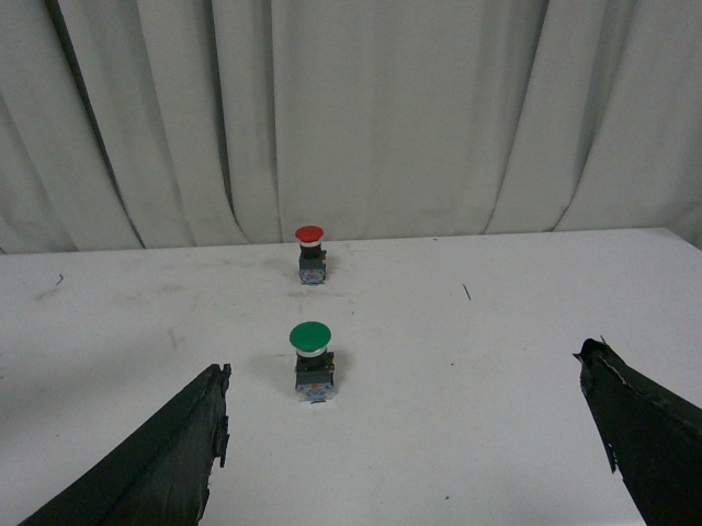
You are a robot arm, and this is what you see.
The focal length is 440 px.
Q1. Moving the red-capped button near <308, 235> and the green button near <310, 336> only sideways so that one eclipses the other as seen from the camera, which gets eclipsed, the green button near <310, 336> or the red-capped button near <308, 235>?
A1. the red-capped button

Q2. If you moved straight from the lens to each object at the same pace, which trip, to the red-capped button near <308, 235> or the green button near <310, 336>, would be quicker?
A2. the green button

Q3. Ranked by vertical place in the image, with rank 1 nearest the top edge, which of the red-capped button near <308, 235> or the green button near <310, 336> has the lower-numbered rank?
A3. the red-capped button

Q4. Looking from the bottom of the picture upward, is the green button near <310, 336> seen earlier than the red-capped button near <308, 235>?
A4. yes

